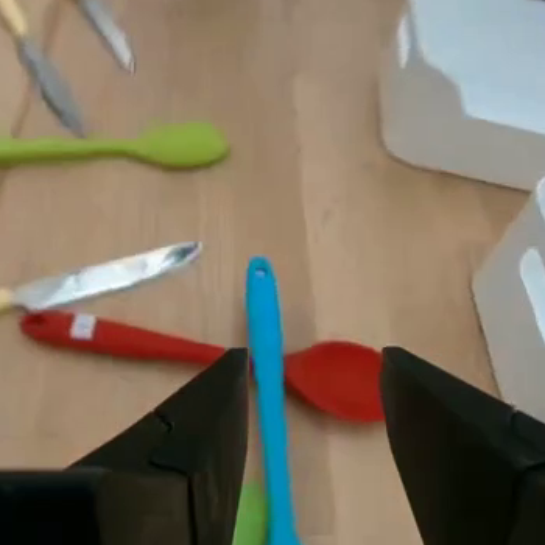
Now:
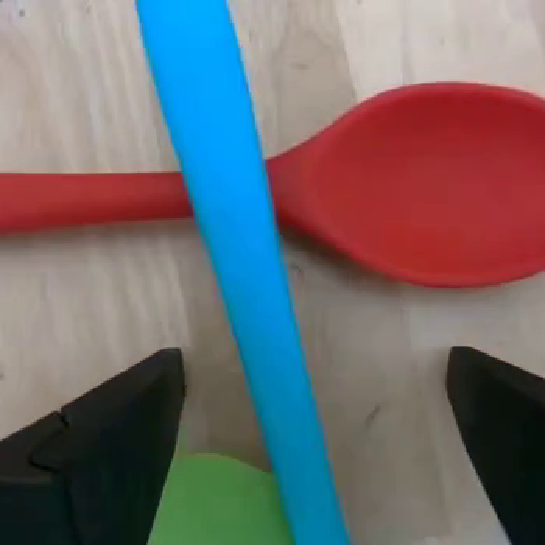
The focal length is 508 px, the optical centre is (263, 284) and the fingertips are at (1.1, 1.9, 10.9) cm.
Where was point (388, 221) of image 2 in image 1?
[325, 389]
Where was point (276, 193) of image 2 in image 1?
[284, 369]
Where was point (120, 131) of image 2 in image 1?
[218, 327]
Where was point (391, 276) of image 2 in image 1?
[324, 412]
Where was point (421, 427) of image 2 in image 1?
[328, 484]
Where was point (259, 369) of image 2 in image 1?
[272, 433]
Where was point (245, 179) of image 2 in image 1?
[275, 359]
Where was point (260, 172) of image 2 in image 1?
[281, 359]
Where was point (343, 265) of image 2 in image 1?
[304, 407]
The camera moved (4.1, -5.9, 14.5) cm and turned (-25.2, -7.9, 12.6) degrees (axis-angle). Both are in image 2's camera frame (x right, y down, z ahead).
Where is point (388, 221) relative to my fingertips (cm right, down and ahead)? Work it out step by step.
Same point in image 1: (325, 389)
Lens distortion: small
With the camera's turn undone = (325, 389) rotated by (25.2, 7.9, -12.6) degrees = (397, 138)
Shift in y = 138 − 221 = -83 px
Pixels from centre = 138 − 284 = -146 px
Depth = (focal length × move down − pixels from centre × move ahead) / shift = (508 × (-5.9) − (-146) × 14.5) / (-83) = (-2997.2 − (-2117)) / (-83) = -880.2 / (-83) = 10.6 cm
Right of the camera = (x − centre x) × depth / focal length = (388 − 263) × 10.6 / 508 = 2.6 cm
Down from the camera = (y − centre y) × depth / focal length = (221 − 284) × 10.6 / 508 = -1.3 cm
Offset = (right, down, depth) − fingertips = (2.6, -1.3, 10.6) − (1.1, 1.9, 10.9) = (1.5, -3.2, -0.3) cm
If I closed now, would that point be between the fingertips? no
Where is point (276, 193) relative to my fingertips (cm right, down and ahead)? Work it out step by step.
Same point in image 1: (284, 369)
Lens distortion: small
With the camera's turn undone = (284, 369) rotated by (25.2, 7.9, -12.6) degrees = (351, 127)
Shift in x = 351 − 276 = 75 px
Pixels from centre = 351 − 263 = 88 px
Depth = (focal length × move right − pixels from centre × move ahead) / shift = (508 × 4.1 − 88 × 14.5) / 75 = (2082.8 − 1276) / 75 = 806.8 / 75 = 10.8 cm
Right of the camera = (x − centre x) × depth / focal length = (276 − 263) × 10.8 / 508 = 0.3 cm
Down from the camera = (y − centre y) × depth / focal length = (193 − 284) × 10.8 / 508 = -1.9 cm
Offset = (right, down, depth) − fingertips = (0.3, -1.9, 10.8) − (1.1, 1.9, 10.9) = (-0.8, -3.8, -0.1) cm
If I closed now, would that point be between the fingertips? no
